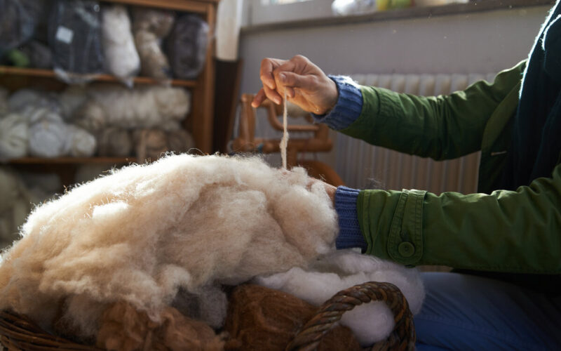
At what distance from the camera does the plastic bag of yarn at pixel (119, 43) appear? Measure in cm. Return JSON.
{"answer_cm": 207.9}
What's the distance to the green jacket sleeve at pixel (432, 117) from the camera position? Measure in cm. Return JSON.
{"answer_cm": 115.3}
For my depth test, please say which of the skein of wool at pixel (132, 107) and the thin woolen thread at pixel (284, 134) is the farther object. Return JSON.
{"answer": "skein of wool"}
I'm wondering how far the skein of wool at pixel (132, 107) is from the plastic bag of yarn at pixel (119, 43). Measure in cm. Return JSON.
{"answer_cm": 21.5}
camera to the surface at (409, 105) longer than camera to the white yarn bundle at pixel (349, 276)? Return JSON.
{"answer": true}
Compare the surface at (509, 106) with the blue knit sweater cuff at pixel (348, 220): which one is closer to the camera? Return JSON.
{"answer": "blue knit sweater cuff at pixel (348, 220)"}
